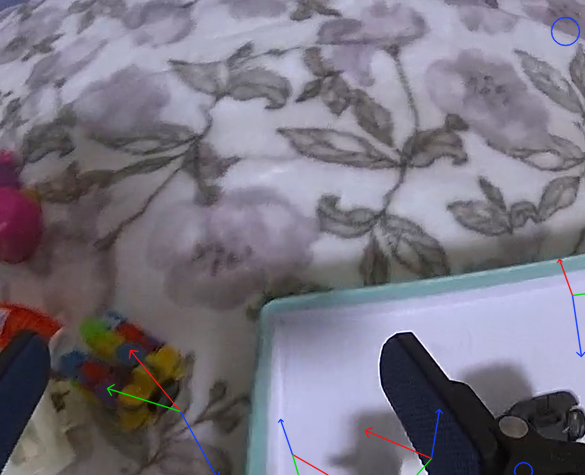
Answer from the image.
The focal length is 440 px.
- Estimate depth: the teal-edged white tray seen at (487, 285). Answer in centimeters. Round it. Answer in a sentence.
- The z-distance from the camera to the teal-edged white tray seen at (487, 285) is 16 cm.
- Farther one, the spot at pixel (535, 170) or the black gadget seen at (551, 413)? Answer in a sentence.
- Ranking the spot at pixel (535, 170) and the black gadget seen at (551, 413) by depth, the farther comes out as the spot at pixel (535, 170).
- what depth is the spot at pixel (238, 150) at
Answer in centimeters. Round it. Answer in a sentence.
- The estimated depth of the spot at pixel (238, 150) from the camera is 22 cm.
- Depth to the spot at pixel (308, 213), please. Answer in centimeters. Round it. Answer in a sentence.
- From where the picture was taken, the spot at pixel (308, 213) is about 20 cm away.
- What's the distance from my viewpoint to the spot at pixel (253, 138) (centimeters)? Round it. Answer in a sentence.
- The distance between the lens and the spot at pixel (253, 138) is 22 cm.
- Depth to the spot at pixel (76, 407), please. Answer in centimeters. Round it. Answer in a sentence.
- From the viewpoint of this photo, the spot at pixel (76, 407) is 17 cm away.
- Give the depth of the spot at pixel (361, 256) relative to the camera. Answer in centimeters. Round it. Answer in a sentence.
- The spot at pixel (361, 256) appears at a camera distance of 19 cm.
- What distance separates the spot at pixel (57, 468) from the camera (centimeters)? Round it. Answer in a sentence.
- The estimated depth of the spot at pixel (57, 468) from the camera is 16 cm.
